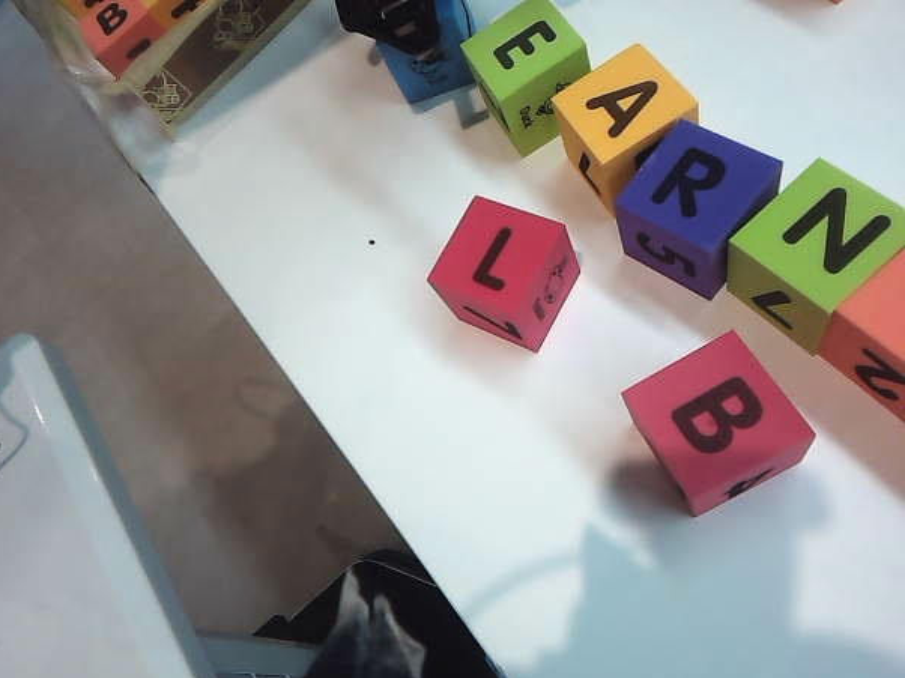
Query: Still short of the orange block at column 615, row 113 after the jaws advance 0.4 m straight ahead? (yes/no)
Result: no
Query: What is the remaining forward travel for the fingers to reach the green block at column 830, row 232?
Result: about 20.0 cm
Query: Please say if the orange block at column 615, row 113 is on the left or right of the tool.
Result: right
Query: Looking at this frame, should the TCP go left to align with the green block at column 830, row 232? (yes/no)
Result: no
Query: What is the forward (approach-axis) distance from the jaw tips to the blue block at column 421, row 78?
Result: about 39.1 cm
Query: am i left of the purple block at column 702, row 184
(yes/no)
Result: yes
